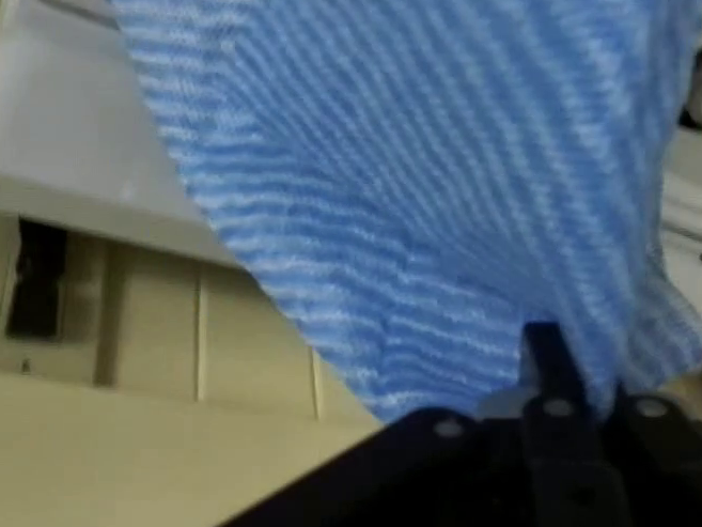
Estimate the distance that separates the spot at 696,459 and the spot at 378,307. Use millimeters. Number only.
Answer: 89
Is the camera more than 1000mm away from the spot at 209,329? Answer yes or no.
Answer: no
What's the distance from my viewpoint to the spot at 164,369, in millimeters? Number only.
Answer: 496
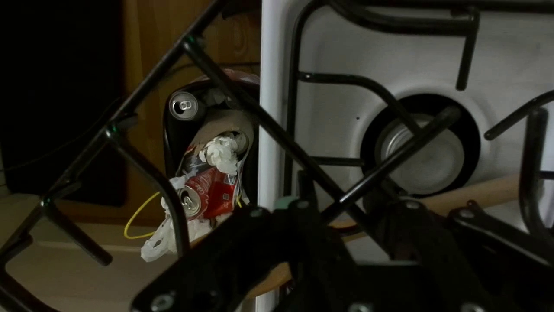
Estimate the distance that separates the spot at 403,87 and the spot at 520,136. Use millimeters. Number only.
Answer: 108
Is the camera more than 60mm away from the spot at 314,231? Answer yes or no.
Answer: yes
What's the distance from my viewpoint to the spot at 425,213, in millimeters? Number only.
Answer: 120
